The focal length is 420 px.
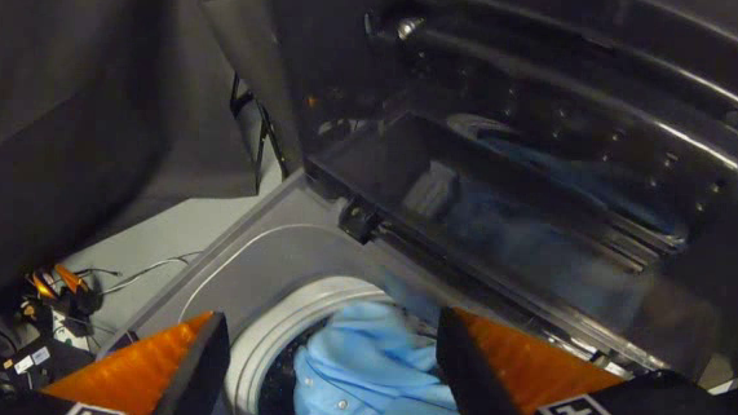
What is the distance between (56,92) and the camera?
0.654 meters

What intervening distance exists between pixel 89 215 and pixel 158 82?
0.414 meters

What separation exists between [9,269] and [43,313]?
0.209 m

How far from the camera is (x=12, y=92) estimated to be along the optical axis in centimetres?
57.8

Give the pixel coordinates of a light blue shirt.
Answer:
[376, 414]

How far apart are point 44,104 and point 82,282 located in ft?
1.386

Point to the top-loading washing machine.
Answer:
[233,273]

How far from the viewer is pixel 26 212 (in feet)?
2.394

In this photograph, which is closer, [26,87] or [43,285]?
[26,87]

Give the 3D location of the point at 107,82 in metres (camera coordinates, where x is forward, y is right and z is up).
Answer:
(0.731, -0.549, 0.286)

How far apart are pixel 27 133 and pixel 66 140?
95mm

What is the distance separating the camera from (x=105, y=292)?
2.423 feet

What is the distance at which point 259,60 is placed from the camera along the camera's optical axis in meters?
0.791

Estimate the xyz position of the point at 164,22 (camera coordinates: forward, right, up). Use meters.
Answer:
(0.736, -0.430, 0.437)

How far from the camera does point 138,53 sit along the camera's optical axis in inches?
29.19

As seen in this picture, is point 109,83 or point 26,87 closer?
point 26,87

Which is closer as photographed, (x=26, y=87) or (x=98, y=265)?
(x=26, y=87)

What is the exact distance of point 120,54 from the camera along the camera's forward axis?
0.714 meters

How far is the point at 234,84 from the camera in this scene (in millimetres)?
892
